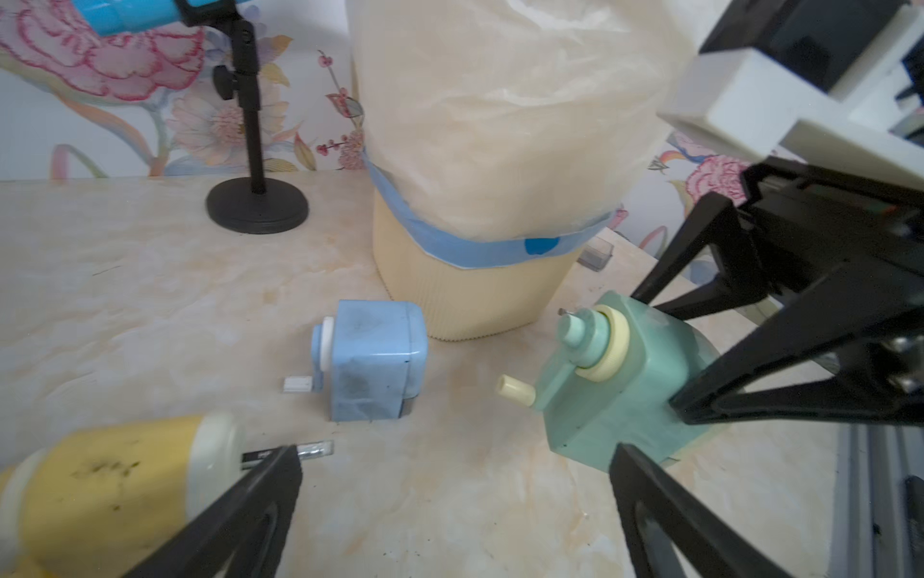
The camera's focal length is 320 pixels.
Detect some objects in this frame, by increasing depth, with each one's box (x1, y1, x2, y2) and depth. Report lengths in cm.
- blue pencil sharpener: [311, 300, 428, 421]; 20.5 cm
- beige trash bin: [373, 190, 581, 341]; 29.6 cm
- black stand: [174, 0, 308, 234]; 39.5 cm

